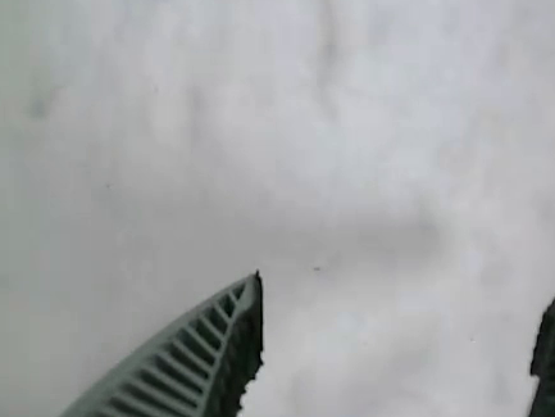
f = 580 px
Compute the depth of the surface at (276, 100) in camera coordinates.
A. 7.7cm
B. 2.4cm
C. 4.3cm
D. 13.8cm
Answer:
D.
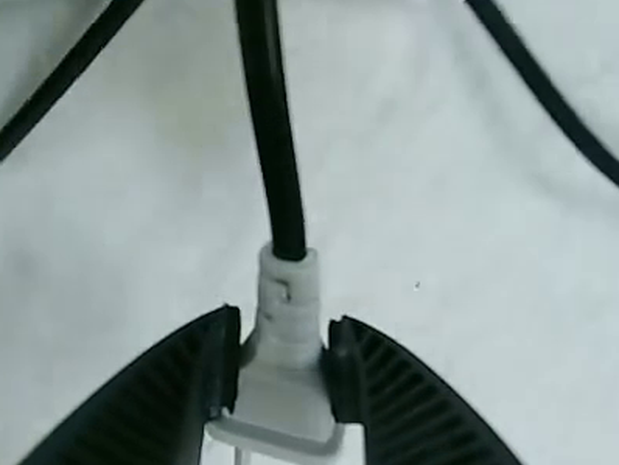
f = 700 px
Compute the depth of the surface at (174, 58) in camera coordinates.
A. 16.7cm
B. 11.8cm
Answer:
A.
